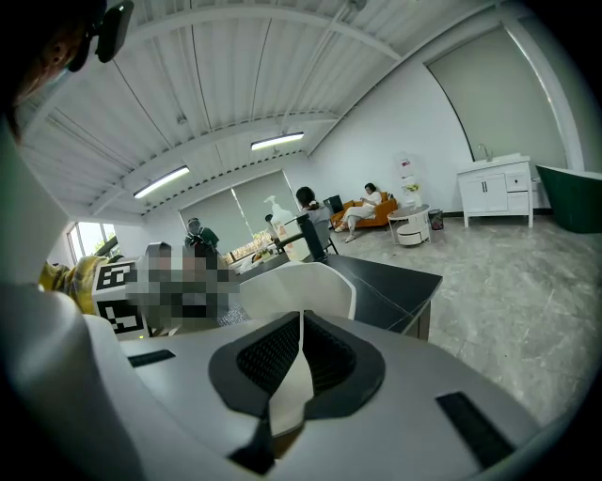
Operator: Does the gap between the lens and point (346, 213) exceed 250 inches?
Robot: nope
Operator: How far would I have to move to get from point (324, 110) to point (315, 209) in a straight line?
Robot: 275.4 centimetres
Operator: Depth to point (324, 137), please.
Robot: 351.1 centimetres
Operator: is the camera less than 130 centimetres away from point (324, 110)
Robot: nope
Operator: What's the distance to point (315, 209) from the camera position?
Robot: 163.1 centimetres
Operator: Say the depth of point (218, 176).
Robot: 362.3 centimetres
